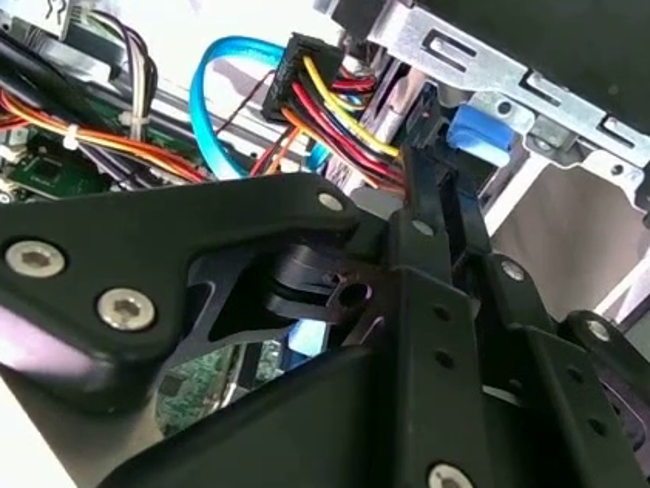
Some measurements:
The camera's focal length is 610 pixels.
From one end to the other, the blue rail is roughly 1.7 centimeters.
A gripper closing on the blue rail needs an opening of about 1.1 centimeters.
